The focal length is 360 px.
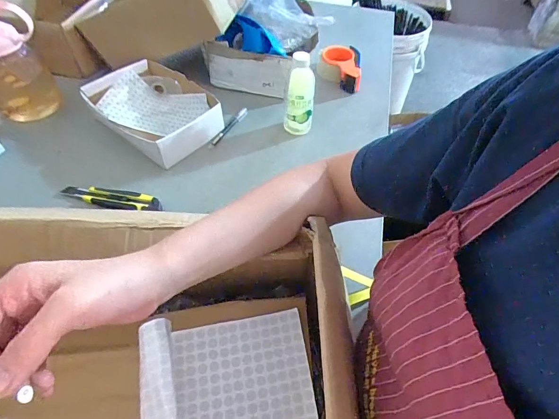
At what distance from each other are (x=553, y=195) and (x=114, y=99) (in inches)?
32.39

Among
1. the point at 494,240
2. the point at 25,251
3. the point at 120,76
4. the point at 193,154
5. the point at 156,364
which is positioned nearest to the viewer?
the point at 494,240

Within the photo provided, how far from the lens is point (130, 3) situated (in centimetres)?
86.9

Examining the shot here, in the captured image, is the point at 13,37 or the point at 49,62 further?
the point at 49,62

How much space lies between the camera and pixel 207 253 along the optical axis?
12.85 inches

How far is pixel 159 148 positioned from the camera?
674 millimetres

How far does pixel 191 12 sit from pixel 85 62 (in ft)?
0.902

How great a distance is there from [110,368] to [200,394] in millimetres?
100

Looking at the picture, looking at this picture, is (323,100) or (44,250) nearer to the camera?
(44,250)

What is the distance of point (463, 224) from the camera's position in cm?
22.6

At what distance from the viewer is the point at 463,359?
0.195 metres

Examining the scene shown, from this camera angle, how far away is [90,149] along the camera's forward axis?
0.768 meters

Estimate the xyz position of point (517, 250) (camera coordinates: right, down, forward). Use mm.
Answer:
(137, 24, 197)

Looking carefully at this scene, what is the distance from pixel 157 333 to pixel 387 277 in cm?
23.4

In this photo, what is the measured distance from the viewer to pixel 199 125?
69.8 cm

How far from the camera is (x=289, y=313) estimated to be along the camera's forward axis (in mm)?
423

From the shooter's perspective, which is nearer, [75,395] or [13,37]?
[75,395]

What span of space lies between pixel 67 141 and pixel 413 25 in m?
1.276

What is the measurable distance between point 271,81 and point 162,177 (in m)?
0.329

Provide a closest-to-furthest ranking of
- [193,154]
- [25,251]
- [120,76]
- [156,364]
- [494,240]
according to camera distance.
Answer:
1. [494,240]
2. [156,364]
3. [25,251]
4. [193,154]
5. [120,76]

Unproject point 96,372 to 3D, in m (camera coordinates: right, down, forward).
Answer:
(-0.187, 0.169, 0.394)

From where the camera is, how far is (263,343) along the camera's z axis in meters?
0.408

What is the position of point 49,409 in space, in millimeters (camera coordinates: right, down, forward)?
(-221, 194, 374)
